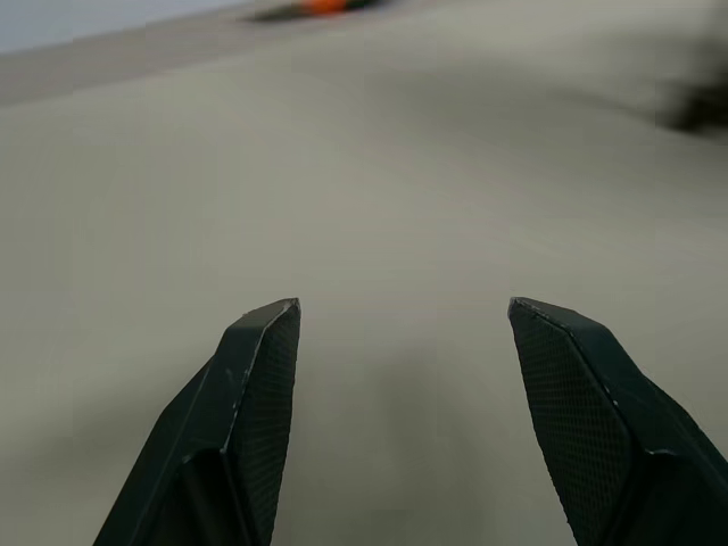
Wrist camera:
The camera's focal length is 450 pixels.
### 5 inches — is the surface at [216, 412] closer than that to the camera?
Yes

### Which one's further back, the surface at [287, 403] or the surface at [672, 420]? Reply in plain English.
The more distant is the surface at [287, 403].

### Assess if the surface at [620, 404] is at a larger distance from the camera than the surface at [545, 387].
No

### How much distance lies between the surface at [672, 420] and the surface at [216, 412], point to point in inches? Reply in plain English.
About 2.5 inches apart.

### What's the distance from my viewpoint to the surface at [257, 395] in inches? Reply in plain English.
2.7 inches from the camera.

### Estimate the true distance between the surface at [257, 395] and the surface at [263, 478]. Answer in inches. Reply in plain English.
Somewhere around 0.5 inches.

